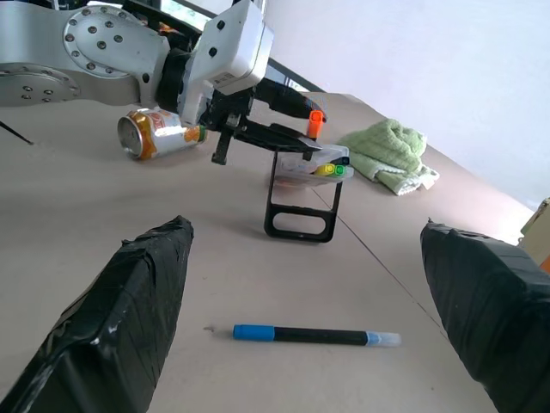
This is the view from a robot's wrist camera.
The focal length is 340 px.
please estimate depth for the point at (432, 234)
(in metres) 0.092
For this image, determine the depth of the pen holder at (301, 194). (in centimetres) 43.3
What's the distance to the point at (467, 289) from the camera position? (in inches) 3.0
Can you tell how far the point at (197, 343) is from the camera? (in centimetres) 24.5
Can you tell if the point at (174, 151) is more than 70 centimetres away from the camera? no
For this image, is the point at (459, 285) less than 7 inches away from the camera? yes
